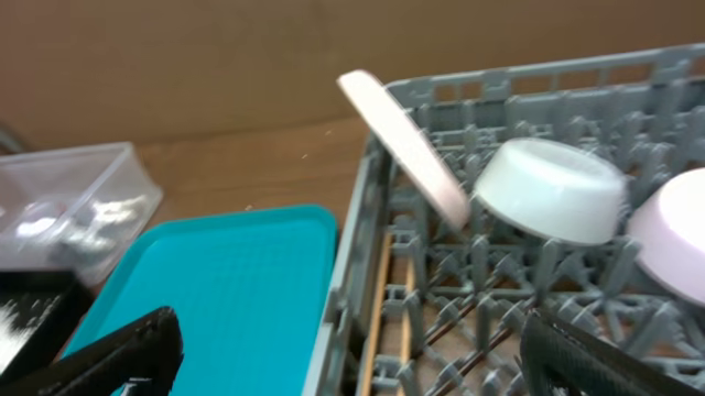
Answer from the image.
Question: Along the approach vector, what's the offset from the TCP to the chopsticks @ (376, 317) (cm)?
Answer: Roughly 18.3 cm

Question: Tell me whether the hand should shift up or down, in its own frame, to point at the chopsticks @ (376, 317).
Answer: Down

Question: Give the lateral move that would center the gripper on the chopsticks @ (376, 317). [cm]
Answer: 2.4 cm to the right

